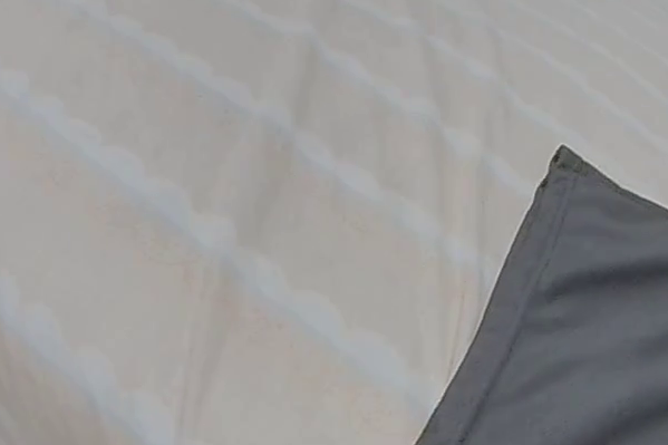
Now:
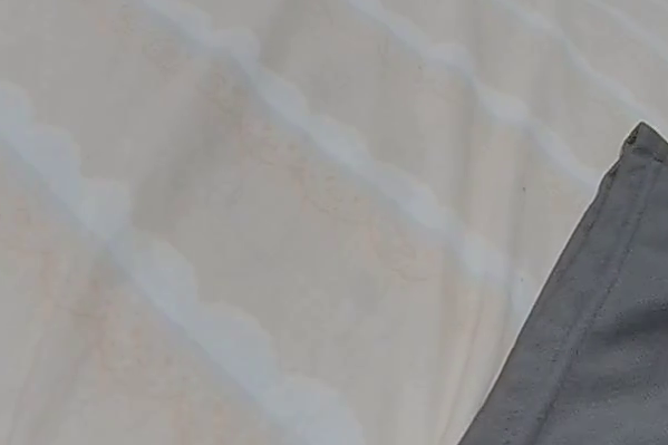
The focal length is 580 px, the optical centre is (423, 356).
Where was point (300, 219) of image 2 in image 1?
[343, 233]
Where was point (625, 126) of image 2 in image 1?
[550, 148]
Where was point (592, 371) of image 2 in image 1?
[539, 317]
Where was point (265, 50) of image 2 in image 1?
[294, 114]
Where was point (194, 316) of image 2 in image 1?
[290, 298]
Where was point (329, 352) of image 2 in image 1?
[376, 315]
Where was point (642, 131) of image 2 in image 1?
[563, 151]
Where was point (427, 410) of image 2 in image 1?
[439, 346]
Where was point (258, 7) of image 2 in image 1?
[281, 79]
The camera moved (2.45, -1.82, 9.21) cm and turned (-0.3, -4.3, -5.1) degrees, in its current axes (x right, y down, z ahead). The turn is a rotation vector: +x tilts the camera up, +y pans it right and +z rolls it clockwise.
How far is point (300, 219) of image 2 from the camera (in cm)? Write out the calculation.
Same point in image 1: (343, 233)
Lens distortion: small
Without the rotation = (343, 233) rotated by (0.3, 4.3, 5.1) degrees = (398, 226)
Disparity in x = 398 - 300 = 98 px
Pixels from centre = 398 - 423 = -25 px
Depth = (focal length * move right - pixels from centre * move ahead) / disparity = (580 * 2.45 - (-25) * 9.21) / 98 = (1421 - (-230.25)) / 98 = 1651.25 / 98 = 16.8 cm
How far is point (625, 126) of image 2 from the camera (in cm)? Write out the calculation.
Same point in image 1: (550, 148)
Lens distortion: too large to triangulate
Depth by eye ~ 25.0 cm
